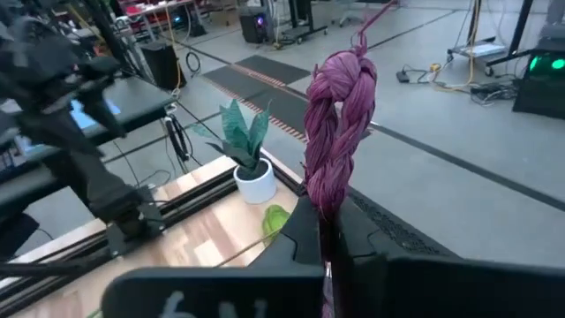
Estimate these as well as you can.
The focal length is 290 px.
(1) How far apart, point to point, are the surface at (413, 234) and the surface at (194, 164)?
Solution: Roughly 6.2 ft.
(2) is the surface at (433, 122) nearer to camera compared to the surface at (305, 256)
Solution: No.
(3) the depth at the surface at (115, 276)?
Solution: Roughly 2.0 ft.
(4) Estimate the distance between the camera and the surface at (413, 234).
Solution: Roughly 2.9 ft.
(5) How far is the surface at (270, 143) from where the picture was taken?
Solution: Roughly 8.4 ft.
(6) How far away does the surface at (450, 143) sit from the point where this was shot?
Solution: Roughly 7.0 ft.
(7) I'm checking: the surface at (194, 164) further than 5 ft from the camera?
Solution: Yes.
